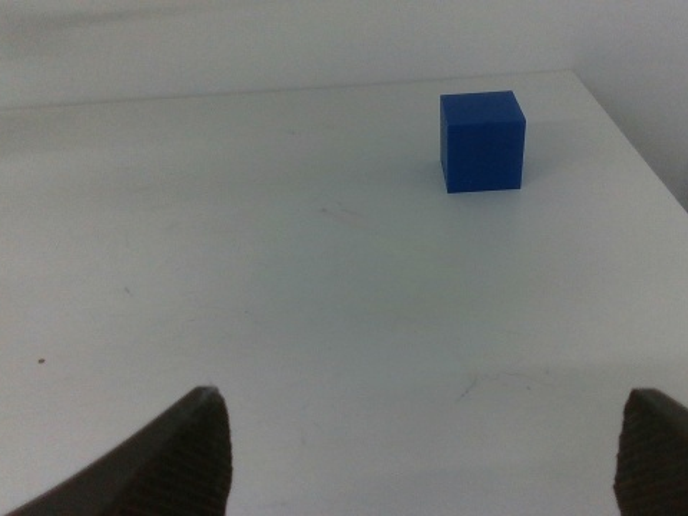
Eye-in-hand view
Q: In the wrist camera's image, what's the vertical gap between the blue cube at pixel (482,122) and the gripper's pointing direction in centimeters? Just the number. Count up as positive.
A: 1.2
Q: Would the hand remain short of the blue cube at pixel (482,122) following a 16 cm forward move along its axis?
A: yes
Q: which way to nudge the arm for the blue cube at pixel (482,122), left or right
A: right
